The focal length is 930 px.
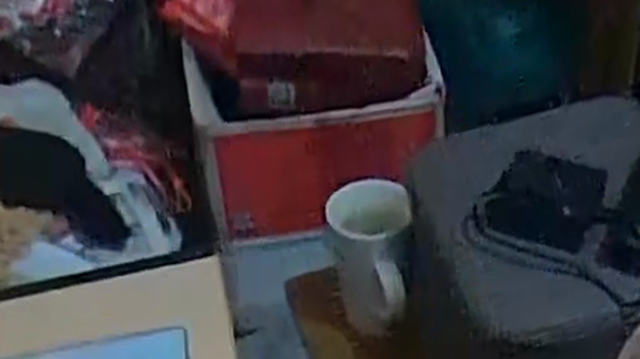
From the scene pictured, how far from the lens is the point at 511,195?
75.9 cm

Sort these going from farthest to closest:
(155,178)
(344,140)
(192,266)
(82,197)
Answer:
(344,140) → (155,178) → (82,197) → (192,266)

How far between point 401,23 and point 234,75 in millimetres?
257

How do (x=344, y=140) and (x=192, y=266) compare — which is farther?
(x=344, y=140)

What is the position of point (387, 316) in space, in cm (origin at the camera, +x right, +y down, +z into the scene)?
(6.4, 13.1, 88.4)

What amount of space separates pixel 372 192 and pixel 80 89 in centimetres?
67.9

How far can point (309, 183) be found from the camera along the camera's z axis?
1.371m

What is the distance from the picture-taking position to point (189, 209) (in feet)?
4.191

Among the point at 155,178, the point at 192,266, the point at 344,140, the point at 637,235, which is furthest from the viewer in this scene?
the point at 344,140

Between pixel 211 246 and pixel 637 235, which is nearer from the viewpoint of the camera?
pixel 637 235

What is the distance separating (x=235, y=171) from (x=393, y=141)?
266mm

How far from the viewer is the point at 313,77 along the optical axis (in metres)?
1.431

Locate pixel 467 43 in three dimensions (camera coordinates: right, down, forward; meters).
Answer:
(0.226, -0.209, 1.417)

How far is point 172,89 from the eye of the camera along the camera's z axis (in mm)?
1442

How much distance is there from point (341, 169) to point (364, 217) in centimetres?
51.7

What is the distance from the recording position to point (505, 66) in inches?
60.71

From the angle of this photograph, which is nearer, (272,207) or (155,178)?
(155,178)

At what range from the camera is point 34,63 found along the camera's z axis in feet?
4.574

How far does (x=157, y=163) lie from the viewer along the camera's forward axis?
1254 millimetres

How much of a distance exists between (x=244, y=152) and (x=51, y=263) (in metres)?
0.473

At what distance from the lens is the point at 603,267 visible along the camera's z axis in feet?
2.218

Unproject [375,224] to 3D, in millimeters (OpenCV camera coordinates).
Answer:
(52, 43, 879)

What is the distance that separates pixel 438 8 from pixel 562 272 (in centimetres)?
69.5
